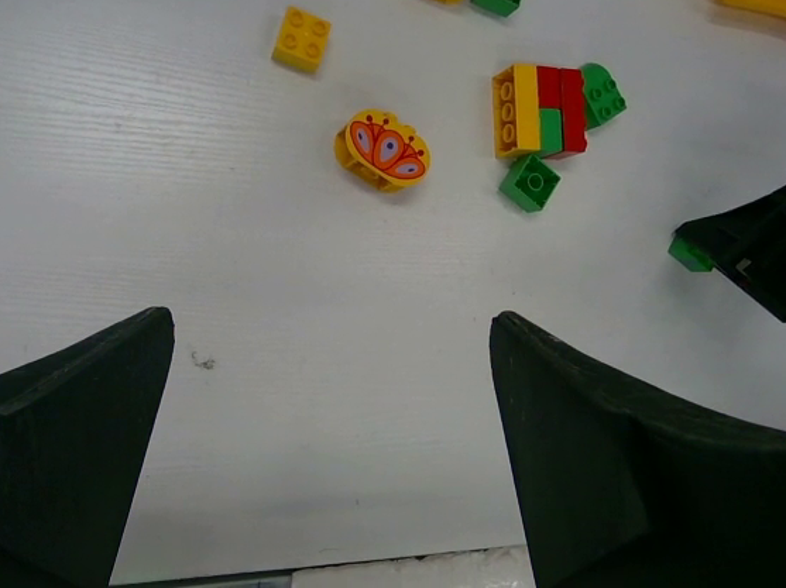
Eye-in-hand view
If you use the small green brick at column 529, row 185 as a reference, is the small yellow brick at column 304, row 34 on the left or the right in the photo? -> Left.
Going by the picture alone, is the small green brick at column 529, row 185 up or down from the small yellow brick at column 304, row 34? One word. -> Down.
